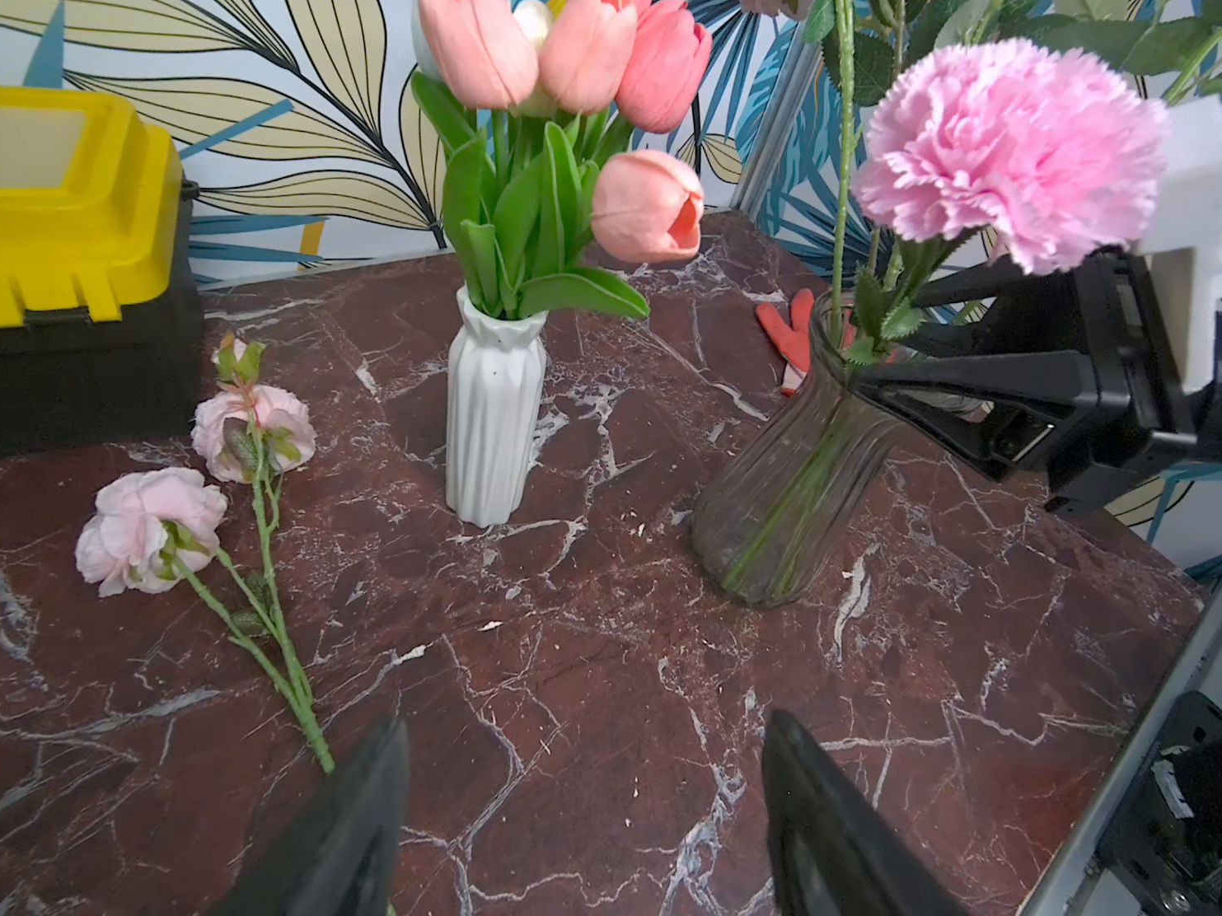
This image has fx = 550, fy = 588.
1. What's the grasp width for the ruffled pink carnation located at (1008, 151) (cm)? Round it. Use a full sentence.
The true width of the ruffled pink carnation located at (1008, 151) is 5 cm.
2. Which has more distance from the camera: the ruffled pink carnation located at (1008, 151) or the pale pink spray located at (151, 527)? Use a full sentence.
Measured from the camera, the farther of the pale pink spray located at (151, 527) and the ruffled pink carnation located at (1008, 151) is the pale pink spray.
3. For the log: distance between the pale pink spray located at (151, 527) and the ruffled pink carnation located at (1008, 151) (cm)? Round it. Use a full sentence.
The estimated distance from the ruffled pink carnation located at (1008, 151) to the pale pink spray located at (151, 527) is 43 cm.
